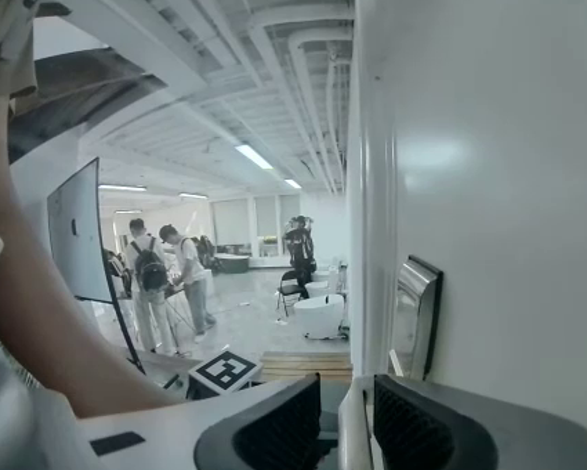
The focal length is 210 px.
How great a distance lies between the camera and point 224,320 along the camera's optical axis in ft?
10.984

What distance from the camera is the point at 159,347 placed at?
2.361 meters

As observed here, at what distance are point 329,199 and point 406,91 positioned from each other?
15.971ft

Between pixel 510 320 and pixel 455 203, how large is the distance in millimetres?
72

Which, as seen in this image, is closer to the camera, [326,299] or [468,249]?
[468,249]

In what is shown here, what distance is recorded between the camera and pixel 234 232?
4.825 metres

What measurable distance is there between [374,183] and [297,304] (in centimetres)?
260.5

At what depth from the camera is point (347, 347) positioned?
7.234 ft

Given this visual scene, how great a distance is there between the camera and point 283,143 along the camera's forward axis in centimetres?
330.1

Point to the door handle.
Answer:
[355, 449]

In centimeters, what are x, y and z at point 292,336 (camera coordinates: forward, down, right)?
(264.2, 136.5, -6.0)

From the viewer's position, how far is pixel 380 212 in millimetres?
273

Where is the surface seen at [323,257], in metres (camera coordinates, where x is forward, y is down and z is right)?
(4.960, 0.540, 0.717)

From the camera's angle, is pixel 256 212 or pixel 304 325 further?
pixel 256 212

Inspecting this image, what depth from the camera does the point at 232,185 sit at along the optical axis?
4820 millimetres

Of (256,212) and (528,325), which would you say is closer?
(528,325)

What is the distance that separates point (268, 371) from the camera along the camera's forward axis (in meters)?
1.790

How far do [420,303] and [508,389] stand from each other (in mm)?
83
